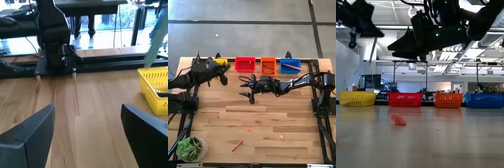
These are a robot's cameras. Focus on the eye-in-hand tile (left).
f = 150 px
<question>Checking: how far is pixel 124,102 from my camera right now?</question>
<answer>Roughly 35.9 centimetres</answer>
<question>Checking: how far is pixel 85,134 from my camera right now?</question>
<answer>Roughly 28.8 centimetres</answer>
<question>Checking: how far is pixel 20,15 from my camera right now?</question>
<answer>Roughly 77.6 centimetres</answer>
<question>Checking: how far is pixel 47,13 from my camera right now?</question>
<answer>Roughly 36.1 centimetres</answer>
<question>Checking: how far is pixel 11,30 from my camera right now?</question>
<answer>Roughly 70.2 centimetres</answer>
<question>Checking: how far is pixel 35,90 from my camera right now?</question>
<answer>Roughly 40.2 centimetres</answer>
